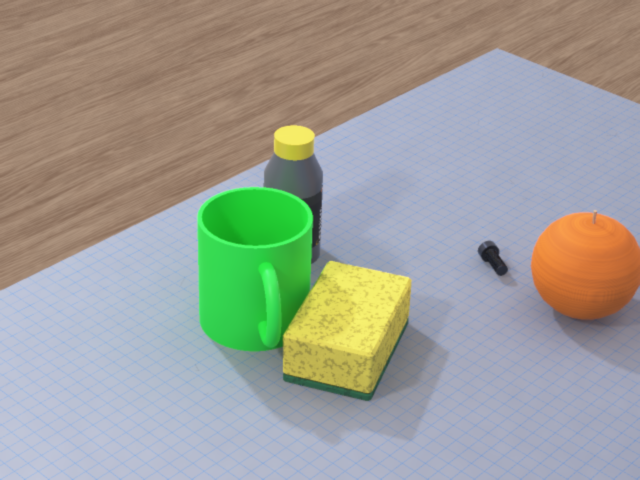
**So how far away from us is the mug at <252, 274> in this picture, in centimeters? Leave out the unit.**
96.3

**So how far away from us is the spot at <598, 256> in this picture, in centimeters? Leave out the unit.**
99.7

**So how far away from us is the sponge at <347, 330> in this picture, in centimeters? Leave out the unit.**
95.5

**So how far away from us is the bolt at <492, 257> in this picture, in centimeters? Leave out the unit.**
108.9

